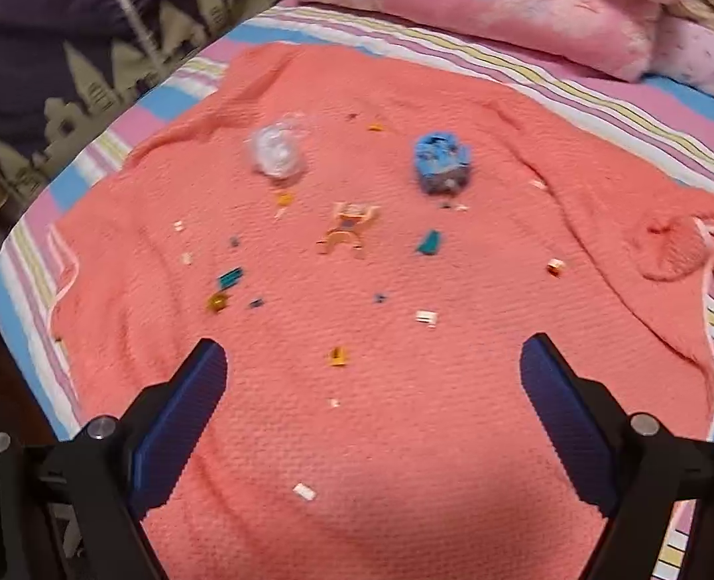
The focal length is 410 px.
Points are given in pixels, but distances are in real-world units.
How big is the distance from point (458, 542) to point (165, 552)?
25.0 centimetres

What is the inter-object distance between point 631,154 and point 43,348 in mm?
792

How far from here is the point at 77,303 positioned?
43.7 centimetres

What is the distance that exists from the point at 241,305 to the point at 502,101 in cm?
39.0

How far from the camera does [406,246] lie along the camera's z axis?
1.343ft

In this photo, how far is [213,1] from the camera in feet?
3.356

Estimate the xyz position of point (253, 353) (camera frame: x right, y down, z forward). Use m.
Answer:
(-0.098, 0.062, 0.380)

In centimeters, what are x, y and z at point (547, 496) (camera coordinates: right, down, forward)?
(14.9, 17.3, 27.6)

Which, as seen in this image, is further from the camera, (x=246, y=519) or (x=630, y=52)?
(x=630, y=52)

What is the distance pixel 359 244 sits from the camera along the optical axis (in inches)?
16.50

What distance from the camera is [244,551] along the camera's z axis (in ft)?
0.890

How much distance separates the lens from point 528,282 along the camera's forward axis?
0.363m

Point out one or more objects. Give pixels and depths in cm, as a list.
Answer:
- orange scrap [350,227]: 42.0 cm
- blanket [383,481]: 30.6 cm
- wrapper [280,151]: 46.2 cm

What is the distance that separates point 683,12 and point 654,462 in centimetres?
71.4

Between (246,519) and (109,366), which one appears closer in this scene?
(246,519)

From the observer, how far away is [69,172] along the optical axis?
1.984 feet

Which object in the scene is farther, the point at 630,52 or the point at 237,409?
the point at 630,52

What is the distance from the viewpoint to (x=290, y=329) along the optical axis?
0.390 meters
